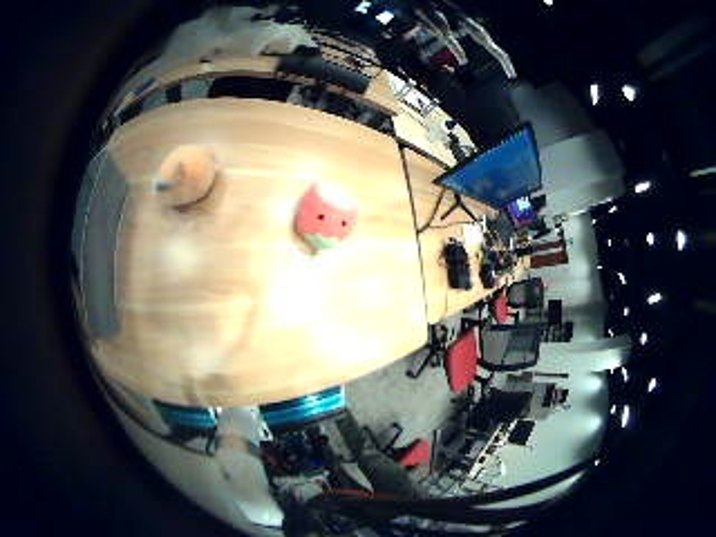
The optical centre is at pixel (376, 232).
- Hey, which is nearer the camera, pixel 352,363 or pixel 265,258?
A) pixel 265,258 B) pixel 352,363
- A
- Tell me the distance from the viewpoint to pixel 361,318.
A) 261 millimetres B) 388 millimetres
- B
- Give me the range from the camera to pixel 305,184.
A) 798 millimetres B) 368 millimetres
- B
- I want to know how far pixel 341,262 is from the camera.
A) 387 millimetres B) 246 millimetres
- A
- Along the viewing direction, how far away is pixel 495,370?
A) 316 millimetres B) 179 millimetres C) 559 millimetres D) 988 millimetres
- D
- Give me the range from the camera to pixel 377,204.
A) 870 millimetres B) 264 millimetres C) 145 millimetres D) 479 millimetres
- D
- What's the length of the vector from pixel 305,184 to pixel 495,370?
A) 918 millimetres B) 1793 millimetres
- B
